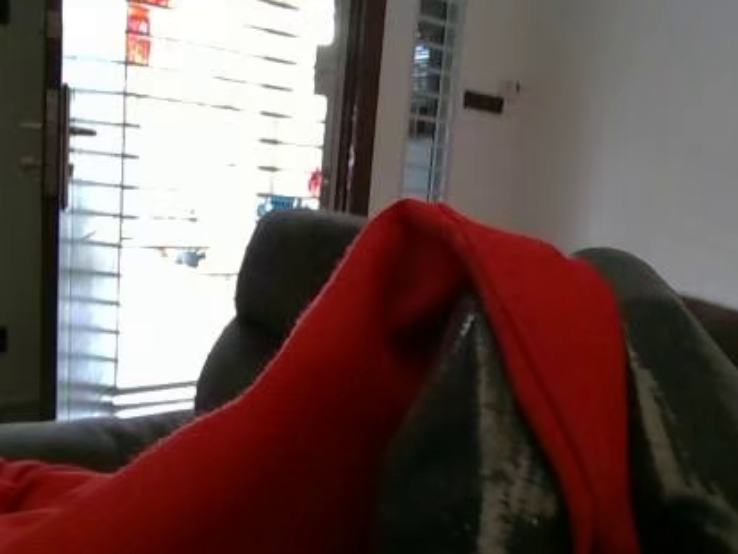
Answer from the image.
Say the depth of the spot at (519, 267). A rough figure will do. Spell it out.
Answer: Three inches.
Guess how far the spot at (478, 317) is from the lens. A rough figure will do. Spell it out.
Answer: Three inches.
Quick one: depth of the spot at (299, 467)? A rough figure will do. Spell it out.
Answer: Three inches.
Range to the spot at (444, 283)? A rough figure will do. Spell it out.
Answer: Three inches.
